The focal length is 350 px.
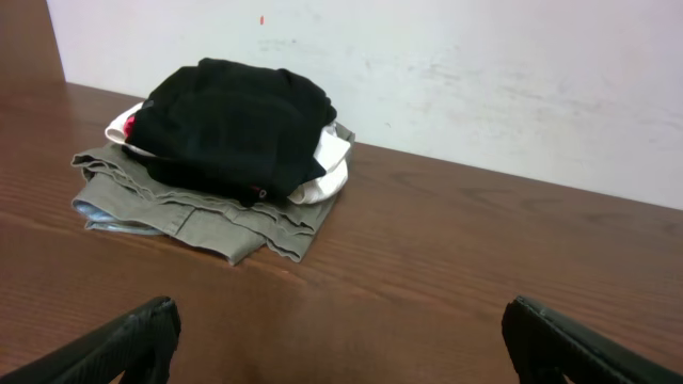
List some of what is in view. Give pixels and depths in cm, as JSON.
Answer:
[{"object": "white wall", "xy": [481, 86], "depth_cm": 54.2}]

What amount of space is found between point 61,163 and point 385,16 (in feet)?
1.53

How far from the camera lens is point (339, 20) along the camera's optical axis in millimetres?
515

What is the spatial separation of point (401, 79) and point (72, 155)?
46.6 cm

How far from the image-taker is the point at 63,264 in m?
0.29

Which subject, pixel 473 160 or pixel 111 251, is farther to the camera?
pixel 473 160

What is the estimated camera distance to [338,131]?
1.517 feet

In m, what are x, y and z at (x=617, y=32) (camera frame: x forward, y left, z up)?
(0.487, -0.386, 0.228)

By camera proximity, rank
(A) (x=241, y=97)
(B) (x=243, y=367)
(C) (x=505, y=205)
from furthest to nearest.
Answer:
(C) (x=505, y=205), (A) (x=241, y=97), (B) (x=243, y=367)

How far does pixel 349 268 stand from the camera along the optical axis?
1.137 ft

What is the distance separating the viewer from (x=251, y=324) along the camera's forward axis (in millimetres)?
274

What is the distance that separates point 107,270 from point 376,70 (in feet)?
1.45

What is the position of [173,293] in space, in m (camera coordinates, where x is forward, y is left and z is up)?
(0.284, 0.142, -0.083)

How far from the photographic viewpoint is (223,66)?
1.430 ft

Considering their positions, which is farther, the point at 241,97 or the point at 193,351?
the point at 241,97

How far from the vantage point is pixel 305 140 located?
1.179 feet

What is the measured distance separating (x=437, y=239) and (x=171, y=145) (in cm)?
30.5

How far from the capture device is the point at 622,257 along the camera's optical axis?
17.83 inches
